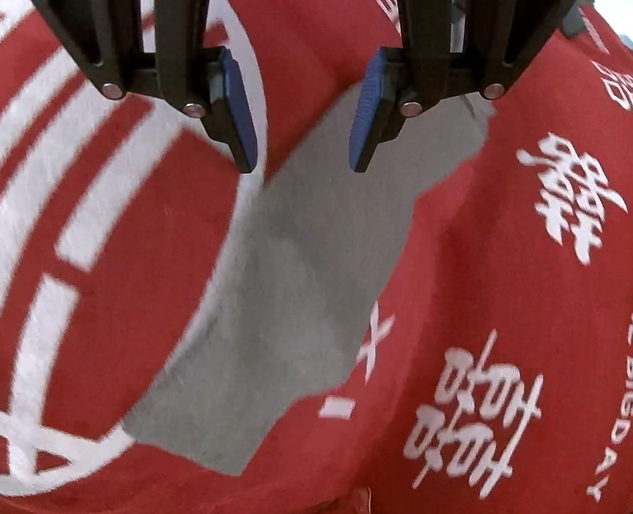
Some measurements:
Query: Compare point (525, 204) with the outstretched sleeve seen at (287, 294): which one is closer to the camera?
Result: outstretched sleeve seen at (287, 294)
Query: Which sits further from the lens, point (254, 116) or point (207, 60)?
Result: point (254, 116)
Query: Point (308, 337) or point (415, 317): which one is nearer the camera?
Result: point (308, 337)
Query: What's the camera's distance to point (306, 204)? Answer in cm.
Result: 18.7
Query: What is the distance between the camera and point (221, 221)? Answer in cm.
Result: 14.9
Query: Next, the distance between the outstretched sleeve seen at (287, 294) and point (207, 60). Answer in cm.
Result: 14.2
